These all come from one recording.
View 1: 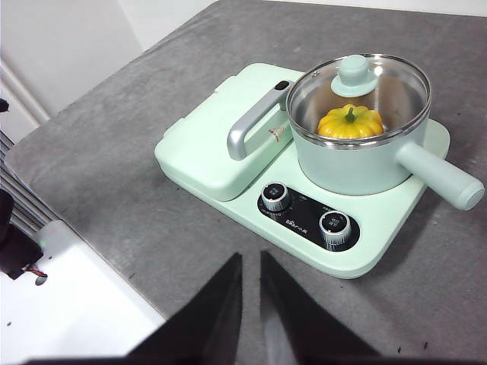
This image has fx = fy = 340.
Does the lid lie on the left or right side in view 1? Right
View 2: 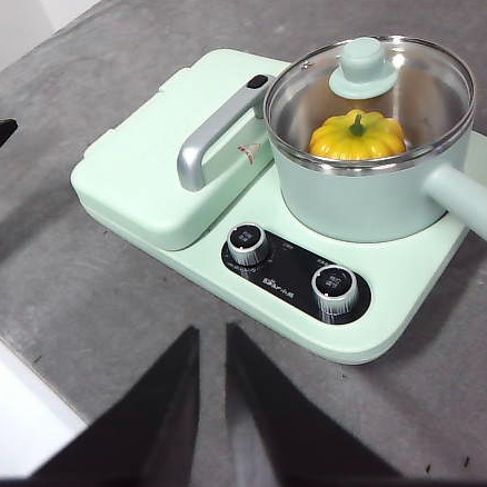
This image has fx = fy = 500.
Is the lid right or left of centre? Right
